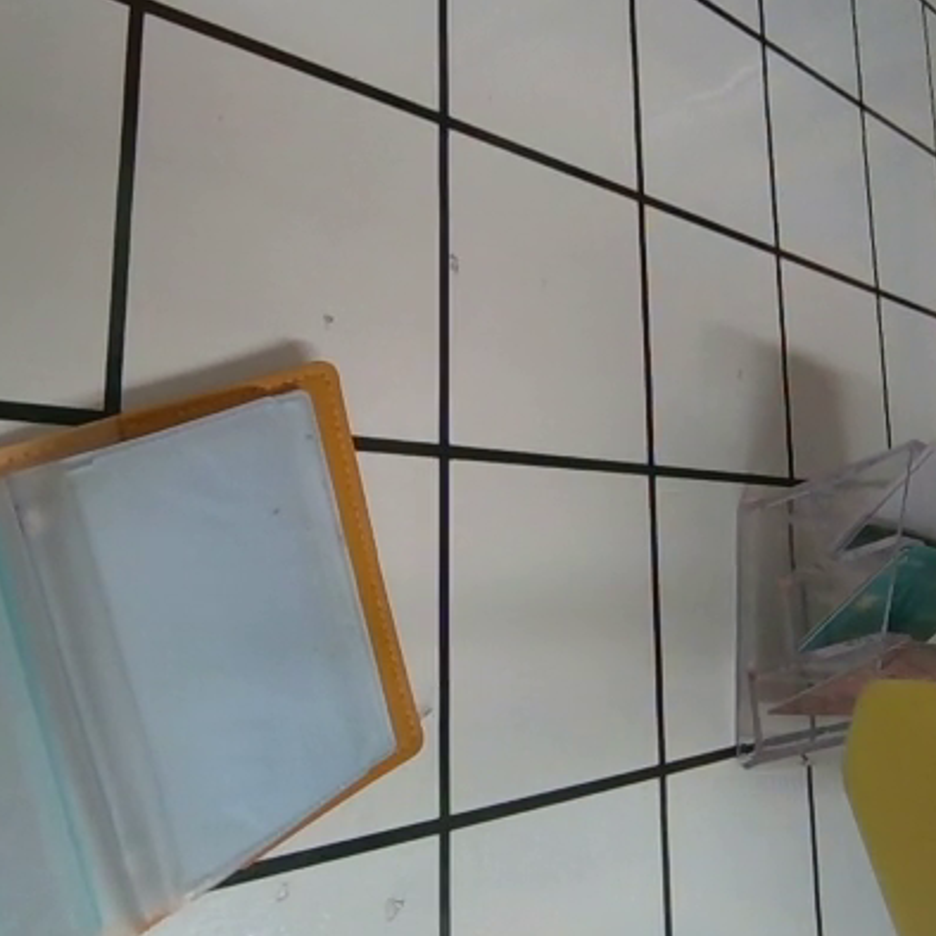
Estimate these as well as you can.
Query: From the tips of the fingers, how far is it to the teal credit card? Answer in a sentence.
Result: It's 326 mm.
